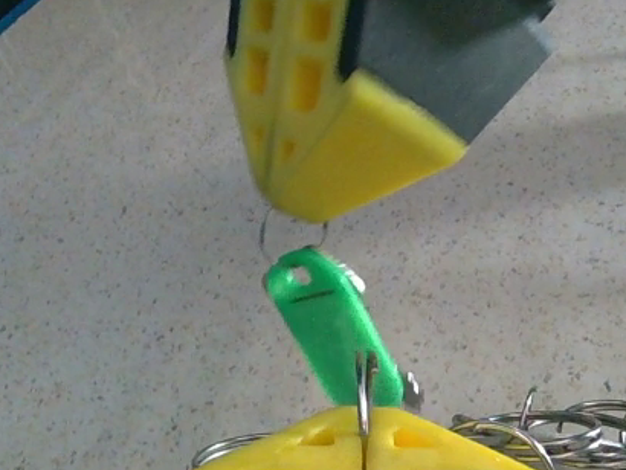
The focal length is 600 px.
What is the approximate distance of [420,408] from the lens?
29.4cm

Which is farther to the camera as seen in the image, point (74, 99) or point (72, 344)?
point (74, 99)

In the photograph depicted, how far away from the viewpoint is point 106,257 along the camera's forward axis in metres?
0.41

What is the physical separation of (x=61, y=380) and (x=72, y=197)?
0.16m

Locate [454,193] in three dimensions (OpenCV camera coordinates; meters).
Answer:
(0.094, -0.028, 0.387)

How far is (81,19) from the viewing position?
0.66 meters

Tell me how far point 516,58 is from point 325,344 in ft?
0.25

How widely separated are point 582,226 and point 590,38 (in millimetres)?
212

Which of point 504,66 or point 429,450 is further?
point 504,66

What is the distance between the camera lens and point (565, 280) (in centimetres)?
32.6

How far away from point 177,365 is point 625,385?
235 mm

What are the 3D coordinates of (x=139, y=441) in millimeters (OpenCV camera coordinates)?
(-88, 106, 313)

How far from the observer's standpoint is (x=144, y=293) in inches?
14.91

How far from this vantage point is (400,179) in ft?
0.41

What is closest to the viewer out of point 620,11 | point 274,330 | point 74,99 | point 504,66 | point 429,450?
point 429,450

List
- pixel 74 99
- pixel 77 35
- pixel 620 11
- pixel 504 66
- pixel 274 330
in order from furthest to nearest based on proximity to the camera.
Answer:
pixel 77 35 → pixel 74 99 → pixel 620 11 → pixel 274 330 → pixel 504 66

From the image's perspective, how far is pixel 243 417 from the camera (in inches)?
12.21

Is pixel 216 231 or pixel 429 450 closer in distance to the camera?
pixel 429 450

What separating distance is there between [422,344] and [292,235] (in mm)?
116

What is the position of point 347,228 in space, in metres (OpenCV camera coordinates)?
(0.023, -0.004, 0.384)

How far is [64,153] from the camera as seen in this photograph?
49.4 cm

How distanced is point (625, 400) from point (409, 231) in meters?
0.15

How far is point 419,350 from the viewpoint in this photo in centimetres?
31.6
